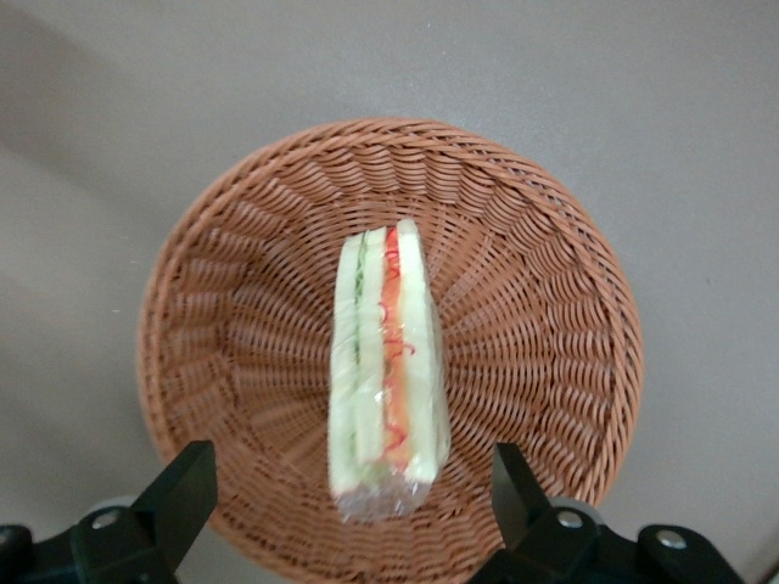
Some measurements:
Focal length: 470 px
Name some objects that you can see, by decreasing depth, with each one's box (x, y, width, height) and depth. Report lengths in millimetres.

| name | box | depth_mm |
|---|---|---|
| brown wicker basket | [139, 118, 504, 465] | 305 |
| wrapped sandwich | [329, 219, 121, 302] | 206 |

